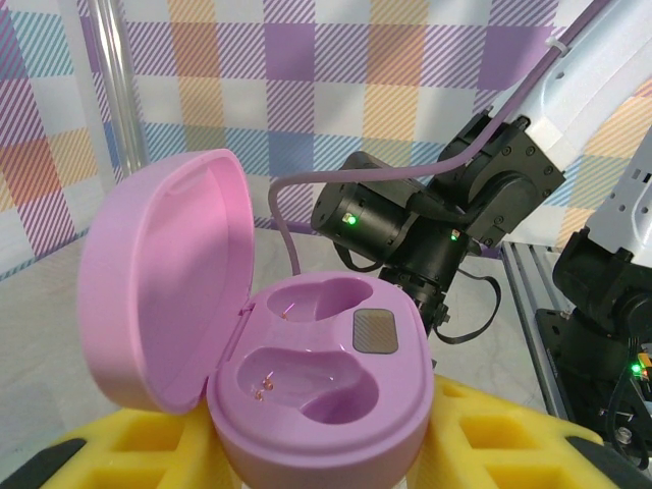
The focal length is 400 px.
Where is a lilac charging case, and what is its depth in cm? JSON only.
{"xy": [320, 397], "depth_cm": 7.7}
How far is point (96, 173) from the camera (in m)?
0.755
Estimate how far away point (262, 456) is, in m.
0.065
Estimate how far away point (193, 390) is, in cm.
7.5
